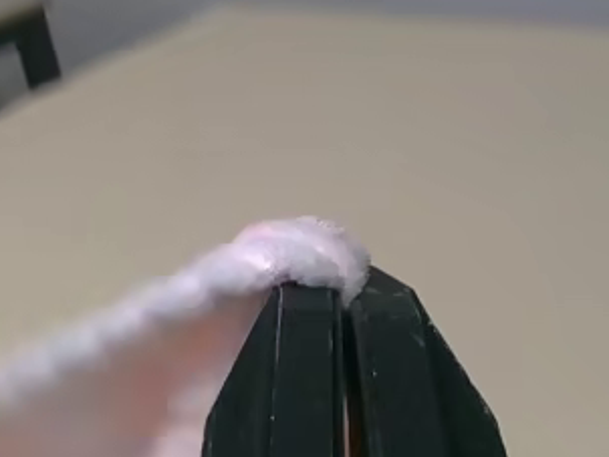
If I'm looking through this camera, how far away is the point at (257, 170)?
69.6 cm.
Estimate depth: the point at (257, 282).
12.6 cm.
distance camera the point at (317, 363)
9.6 cm.
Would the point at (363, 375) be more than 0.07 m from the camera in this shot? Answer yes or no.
Yes.
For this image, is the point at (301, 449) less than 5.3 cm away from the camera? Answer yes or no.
No.
